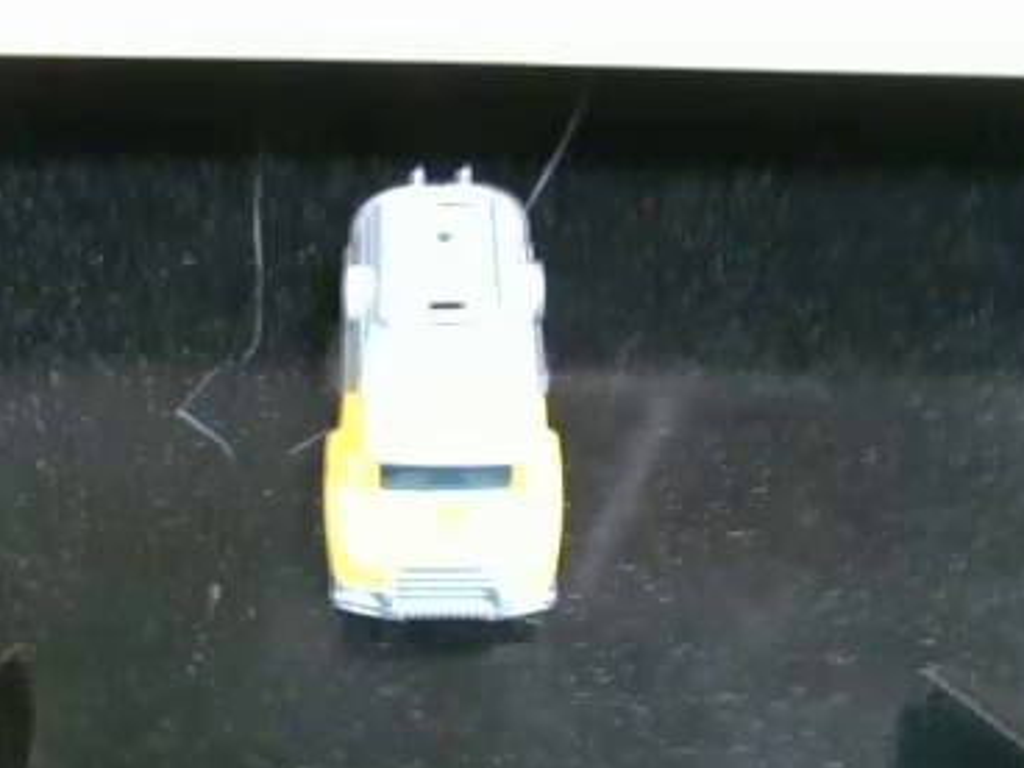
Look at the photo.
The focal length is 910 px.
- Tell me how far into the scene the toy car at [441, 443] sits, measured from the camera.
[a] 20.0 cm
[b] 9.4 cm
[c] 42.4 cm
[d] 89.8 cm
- [a] 20.0 cm
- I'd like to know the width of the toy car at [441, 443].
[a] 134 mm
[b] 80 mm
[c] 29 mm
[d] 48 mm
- [d] 48 mm
